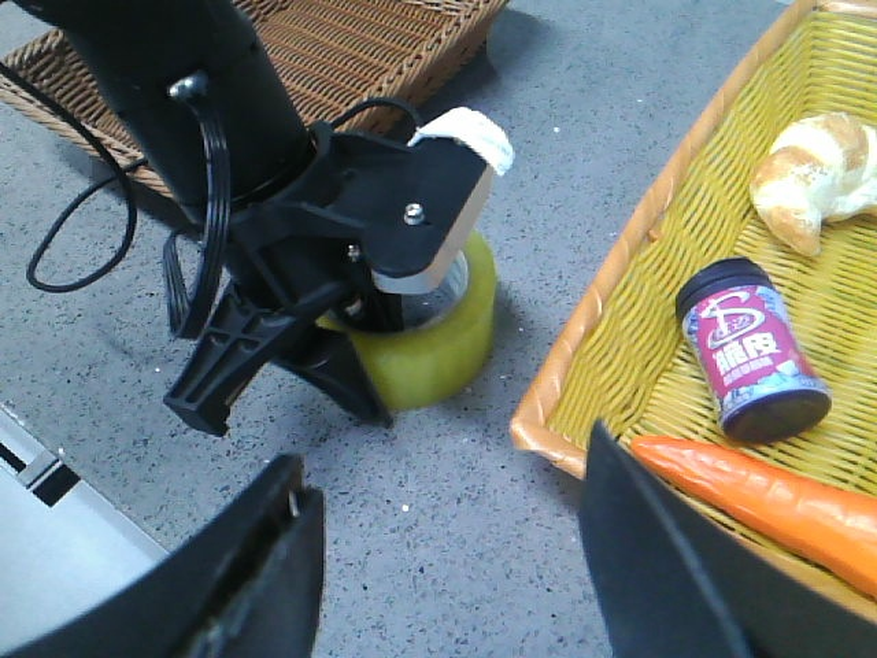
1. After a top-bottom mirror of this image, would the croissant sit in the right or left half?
right
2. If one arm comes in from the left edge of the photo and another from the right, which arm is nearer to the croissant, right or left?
right
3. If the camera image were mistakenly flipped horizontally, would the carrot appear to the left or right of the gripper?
left
